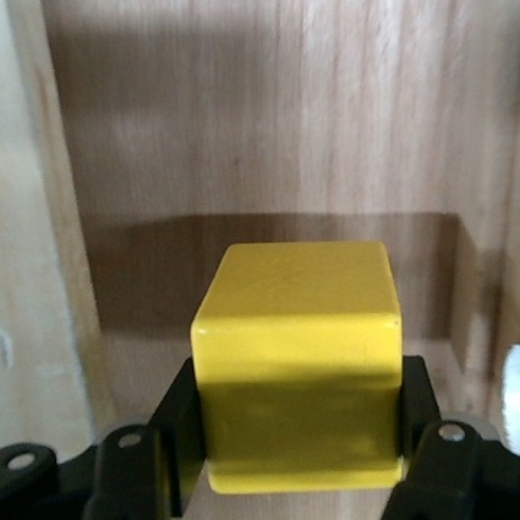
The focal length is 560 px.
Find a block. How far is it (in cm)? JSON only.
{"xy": [298, 364], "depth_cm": 13.2}
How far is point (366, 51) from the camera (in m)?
0.187
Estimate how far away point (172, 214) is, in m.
0.209
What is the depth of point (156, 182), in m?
0.205
